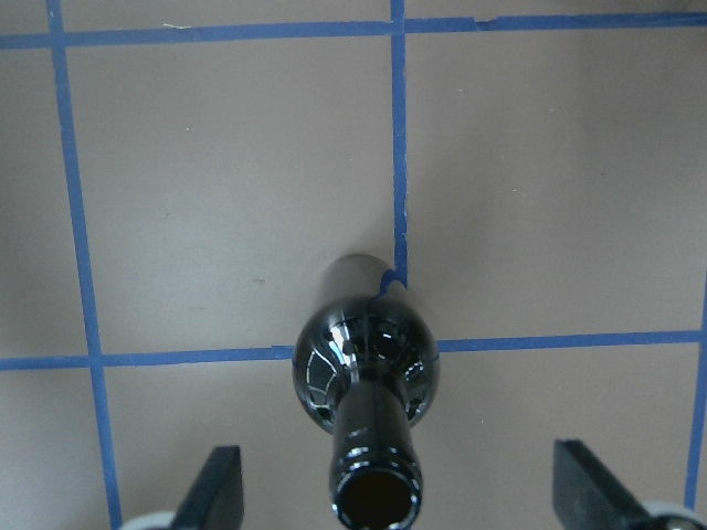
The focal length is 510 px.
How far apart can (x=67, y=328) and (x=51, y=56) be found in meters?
0.200

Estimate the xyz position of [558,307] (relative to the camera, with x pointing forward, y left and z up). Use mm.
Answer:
(400, -155, -36)

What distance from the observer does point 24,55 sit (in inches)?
14.14

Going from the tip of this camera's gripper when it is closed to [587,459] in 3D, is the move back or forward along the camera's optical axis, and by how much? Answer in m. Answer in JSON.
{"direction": "back", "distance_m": 0.029}

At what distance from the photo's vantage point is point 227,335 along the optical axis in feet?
1.306

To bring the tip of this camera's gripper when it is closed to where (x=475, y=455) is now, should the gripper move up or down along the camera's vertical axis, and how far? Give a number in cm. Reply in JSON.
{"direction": "down", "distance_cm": 10.0}

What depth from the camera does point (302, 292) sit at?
393 millimetres

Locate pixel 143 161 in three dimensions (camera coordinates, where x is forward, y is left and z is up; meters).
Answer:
(0.374, 0.159, 0.073)

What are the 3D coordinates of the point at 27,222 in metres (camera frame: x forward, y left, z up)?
(0.380, 0.249, 0.029)

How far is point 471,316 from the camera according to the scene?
40.0 cm

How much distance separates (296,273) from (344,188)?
7.4 centimetres

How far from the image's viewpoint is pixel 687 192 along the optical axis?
0.386m

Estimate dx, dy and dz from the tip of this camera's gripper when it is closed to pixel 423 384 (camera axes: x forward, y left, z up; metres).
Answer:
(0.074, -0.018, 0.004)

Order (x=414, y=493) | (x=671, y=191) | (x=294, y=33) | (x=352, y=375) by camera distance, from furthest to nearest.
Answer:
1. (x=671, y=191)
2. (x=294, y=33)
3. (x=352, y=375)
4. (x=414, y=493)

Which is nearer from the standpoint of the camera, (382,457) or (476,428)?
(382,457)

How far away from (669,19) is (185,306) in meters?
0.415

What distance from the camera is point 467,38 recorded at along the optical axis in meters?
0.364

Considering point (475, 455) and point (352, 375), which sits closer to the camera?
point (352, 375)

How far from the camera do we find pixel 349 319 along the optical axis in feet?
0.773

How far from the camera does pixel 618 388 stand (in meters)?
0.413

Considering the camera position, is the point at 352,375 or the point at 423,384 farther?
the point at 423,384

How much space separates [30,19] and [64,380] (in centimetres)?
26.8

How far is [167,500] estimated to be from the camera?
422mm

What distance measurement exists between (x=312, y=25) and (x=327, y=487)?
360mm

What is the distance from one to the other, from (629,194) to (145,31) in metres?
0.373

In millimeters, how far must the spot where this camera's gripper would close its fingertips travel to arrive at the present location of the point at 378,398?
30

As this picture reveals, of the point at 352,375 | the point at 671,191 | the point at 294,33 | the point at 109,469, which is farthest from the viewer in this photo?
the point at 109,469
